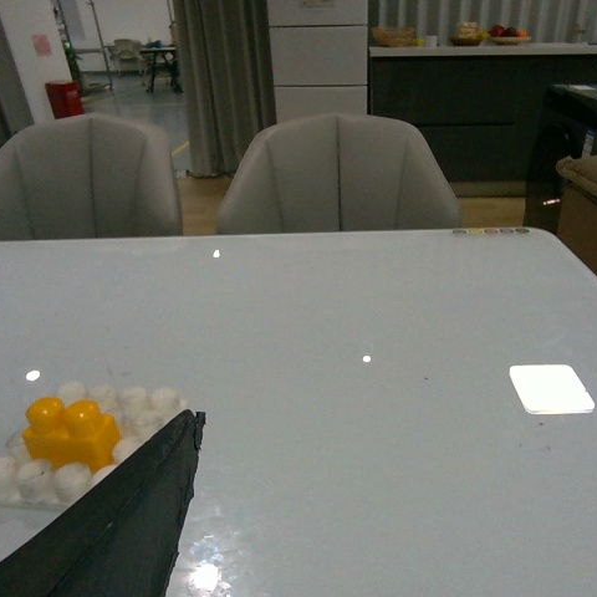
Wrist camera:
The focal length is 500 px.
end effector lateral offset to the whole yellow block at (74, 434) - Left 0.223 m.
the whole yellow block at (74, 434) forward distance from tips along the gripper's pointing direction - 0.209 m.
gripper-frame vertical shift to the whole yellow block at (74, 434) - Down 0.215 m.
